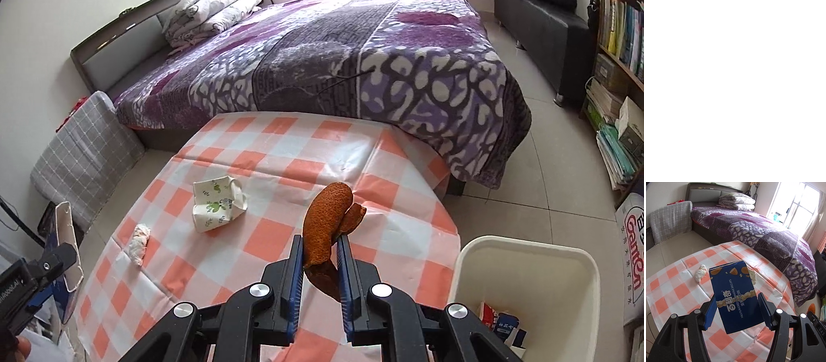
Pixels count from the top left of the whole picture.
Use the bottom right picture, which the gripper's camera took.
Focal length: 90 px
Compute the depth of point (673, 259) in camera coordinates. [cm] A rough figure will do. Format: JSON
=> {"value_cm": 70}
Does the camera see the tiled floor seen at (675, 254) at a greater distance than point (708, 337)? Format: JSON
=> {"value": true}
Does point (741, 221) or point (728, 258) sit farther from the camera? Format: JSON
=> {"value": "point (741, 221)"}
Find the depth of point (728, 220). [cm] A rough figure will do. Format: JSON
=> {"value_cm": 69}
